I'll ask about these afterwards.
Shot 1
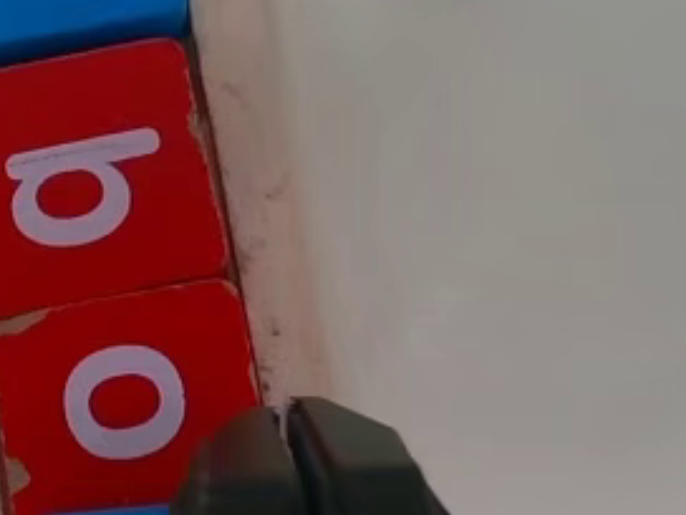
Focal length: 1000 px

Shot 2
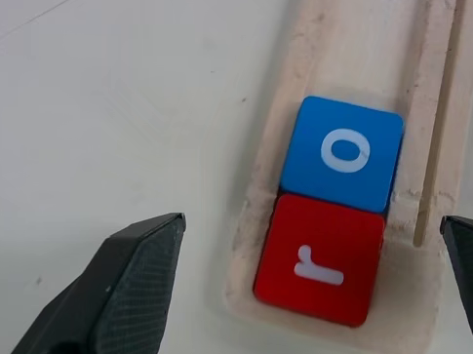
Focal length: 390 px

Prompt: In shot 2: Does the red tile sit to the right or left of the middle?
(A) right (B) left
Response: A

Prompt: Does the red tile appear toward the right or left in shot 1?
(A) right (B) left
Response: B

